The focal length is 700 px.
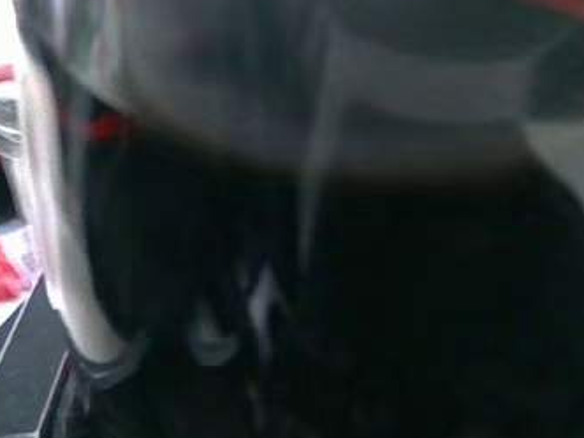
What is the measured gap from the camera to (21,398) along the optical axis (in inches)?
2.38

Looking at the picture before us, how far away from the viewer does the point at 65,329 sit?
0.06 m

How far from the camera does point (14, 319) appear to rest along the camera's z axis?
0.07 meters

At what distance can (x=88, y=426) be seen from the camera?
0.06m
